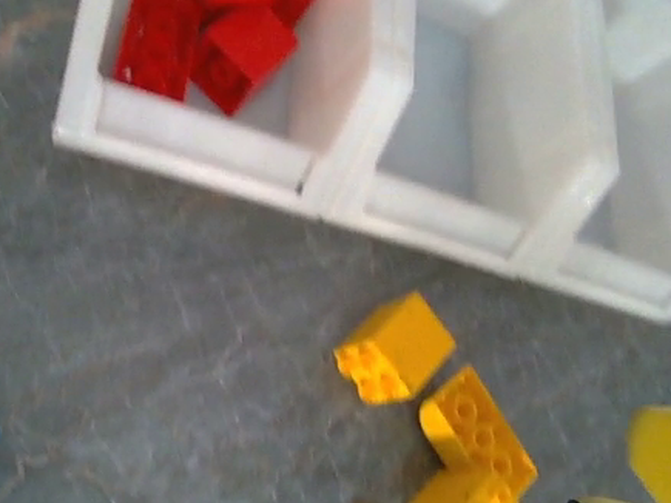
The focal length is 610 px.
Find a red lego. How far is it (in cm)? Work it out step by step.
Position in the image: (162, 20)
Edge pixels: (124, 33), (193, 50)
Apparent size = √((193 - 124)² + (50 - 33)²) = 71 px
Real size ≈ 3.1 cm
Distance from the camera = focal length · real size / apparent size = 610 · 3.1 / 71 = 26.6 cm
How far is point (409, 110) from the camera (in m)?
0.351
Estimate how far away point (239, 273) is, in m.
0.284
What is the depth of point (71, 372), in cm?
24.3
